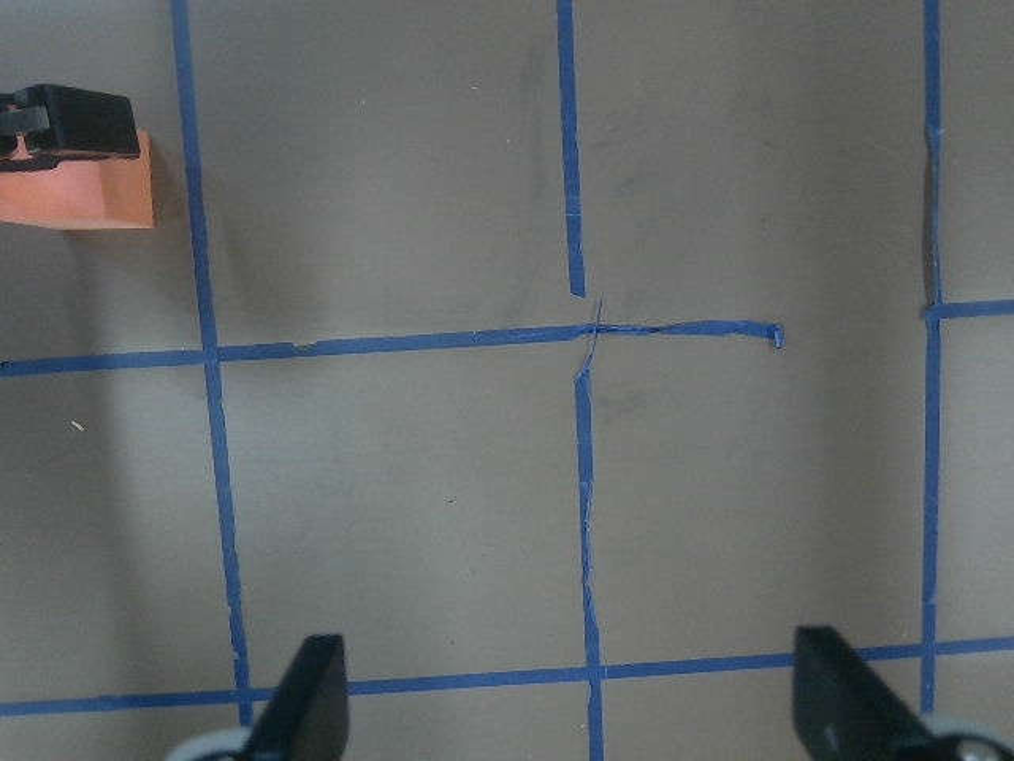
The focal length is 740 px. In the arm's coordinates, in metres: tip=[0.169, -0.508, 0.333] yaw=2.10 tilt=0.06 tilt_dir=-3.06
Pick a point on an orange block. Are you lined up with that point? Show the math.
Orange block: pixel (80, 194)
Going straight down, the gripper lands at: (519, 445)
Gap right in the picture ~ -0.245 m
Gap up in the picture ~ 0.159 m
Picture right, in the arm's axes = (cos(yaw), sin(yaw)) = (cos(2.10), sin(2.10)) = (-0.505, 0.863)
Picture up, in the arm's axes = (-sin(yaw), cos(yaw)) = (-0.863, -0.505)
Move = gap right * picture right + gap up * picture up = -0.245 * (-0.505, 0.863) + 0.159 * (-0.863, -0.505) = (-0.013, -0.292) m
New position = tip + move = (0.169, -0.508) + (-0.013, -0.292) = (0.156, -0.800) m
Length of the move = sqrt((-0.013)**2 + (-0.292)**2) = 0.292 m
Lined up (within 0.02 m)? 0.292 >= 0.02, so no
